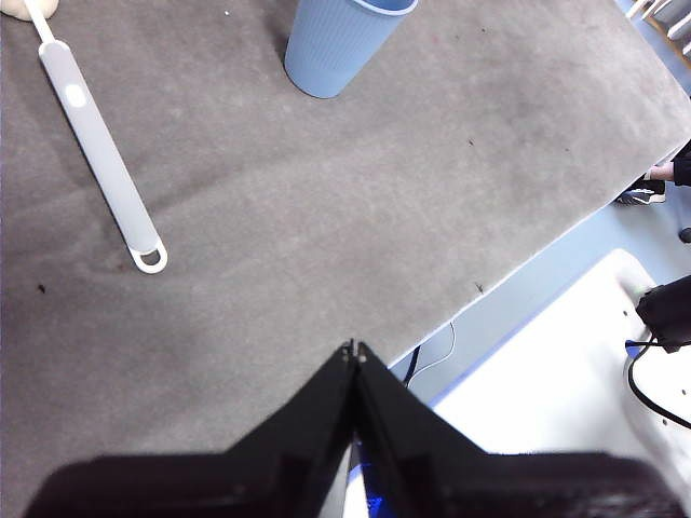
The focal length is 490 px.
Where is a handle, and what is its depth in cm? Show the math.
Pixel: (143, 240)
Edge pixels: (50, 41), (157, 272)
Span in pixels = √((157 - 50)² + (272 - 41)²) = 255 px
Real span ≈ 16.7 cm
Distance = focal length · real span / span in pixels = 490 · 16.7 / 255 = 32.1 cm
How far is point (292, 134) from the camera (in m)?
0.401
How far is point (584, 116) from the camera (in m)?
0.613
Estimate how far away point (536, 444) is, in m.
0.397
